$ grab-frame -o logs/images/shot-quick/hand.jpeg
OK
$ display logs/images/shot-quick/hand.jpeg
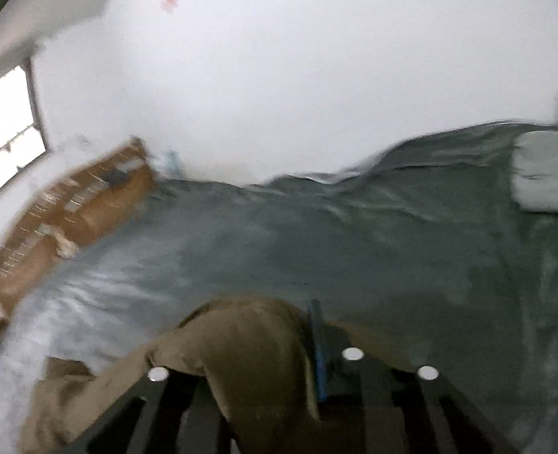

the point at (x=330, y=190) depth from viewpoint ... 615 millimetres.
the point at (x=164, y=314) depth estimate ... 441 millimetres.
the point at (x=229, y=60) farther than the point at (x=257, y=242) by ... 244 millimetres.
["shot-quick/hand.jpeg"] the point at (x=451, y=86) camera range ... 432 millimetres.
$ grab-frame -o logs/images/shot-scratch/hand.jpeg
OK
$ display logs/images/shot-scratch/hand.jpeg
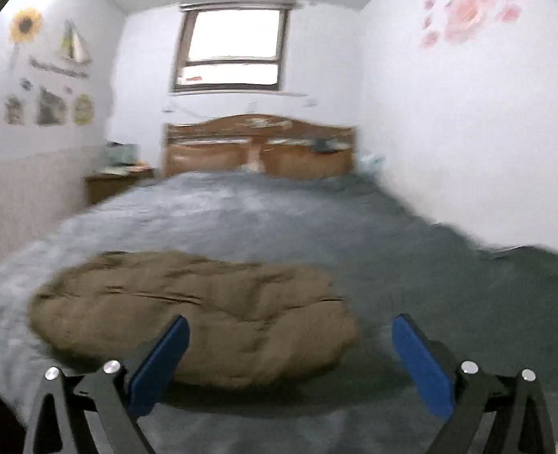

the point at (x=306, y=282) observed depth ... 379 millimetres.
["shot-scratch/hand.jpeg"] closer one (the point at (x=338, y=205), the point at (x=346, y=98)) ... The point at (x=338, y=205).
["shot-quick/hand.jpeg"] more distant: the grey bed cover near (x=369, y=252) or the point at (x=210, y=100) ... The point at (x=210, y=100).
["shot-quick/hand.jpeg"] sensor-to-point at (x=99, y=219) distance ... 1432 millimetres.
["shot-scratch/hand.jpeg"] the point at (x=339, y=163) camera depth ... 2115 millimetres.
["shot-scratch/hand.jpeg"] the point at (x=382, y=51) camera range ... 1545 millimetres.
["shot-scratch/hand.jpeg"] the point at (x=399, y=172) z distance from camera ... 1508 millimetres.
